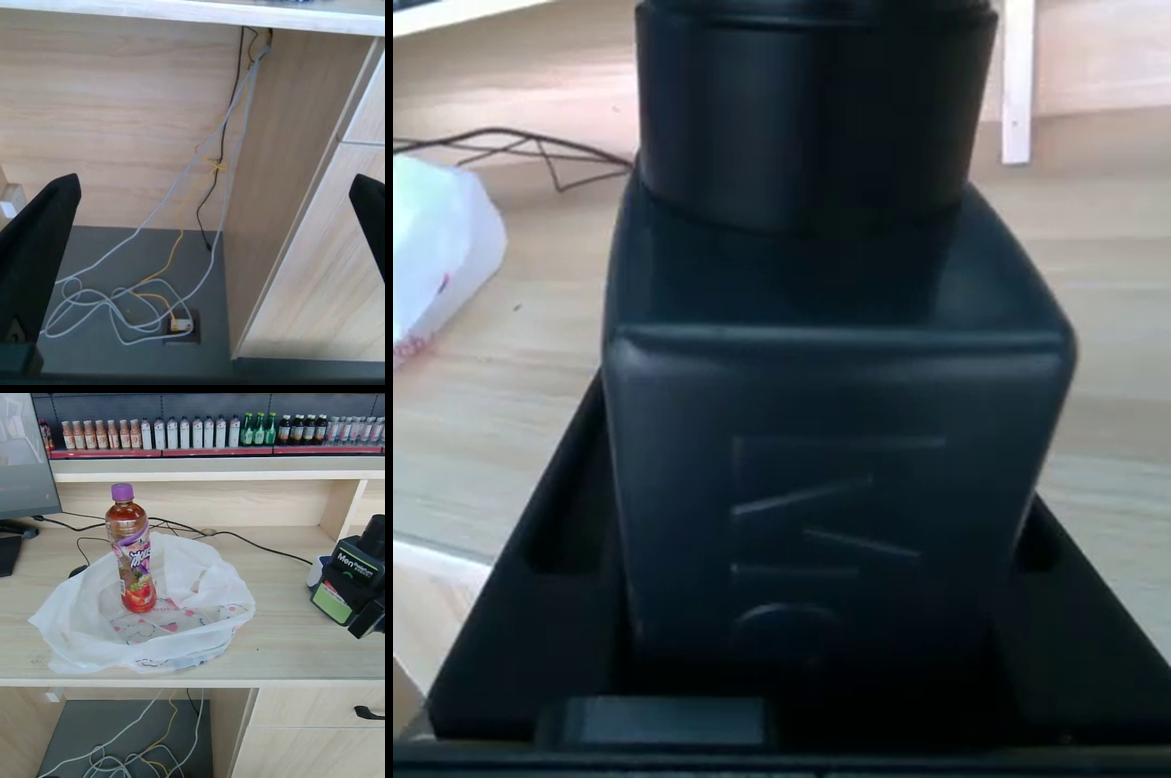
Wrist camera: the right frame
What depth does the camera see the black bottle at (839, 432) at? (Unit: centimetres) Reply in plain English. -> Looking through the camera, the black bottle at (839, 432) is about 5.9 cm away.
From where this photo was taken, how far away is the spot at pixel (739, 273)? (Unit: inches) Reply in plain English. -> From the lens, the spot at pixel (739, 273) is about 2.4 in away.
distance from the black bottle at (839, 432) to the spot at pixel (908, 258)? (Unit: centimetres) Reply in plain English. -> The straight-line distance between the black bottle at (839, 432) and the spot at pixel (908, 258) is 1.8 cm.
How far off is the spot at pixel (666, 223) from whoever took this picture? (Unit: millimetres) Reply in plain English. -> The z-distance from the camera to the spot at pixel (666, 223) is 66 mm.
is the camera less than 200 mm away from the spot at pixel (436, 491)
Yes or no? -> no
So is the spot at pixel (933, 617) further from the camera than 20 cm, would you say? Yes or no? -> no
